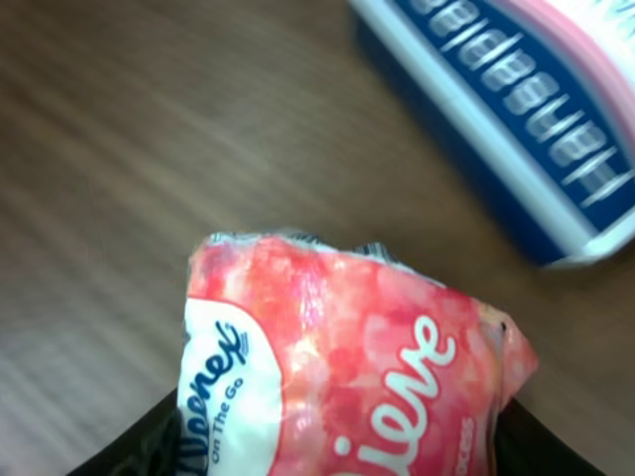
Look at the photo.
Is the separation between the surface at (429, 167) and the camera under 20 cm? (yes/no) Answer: yes
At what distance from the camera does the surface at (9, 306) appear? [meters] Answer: 0.113
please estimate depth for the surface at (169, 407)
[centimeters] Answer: 7.5
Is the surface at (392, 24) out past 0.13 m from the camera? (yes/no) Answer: no
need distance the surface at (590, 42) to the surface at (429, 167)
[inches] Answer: 1.7
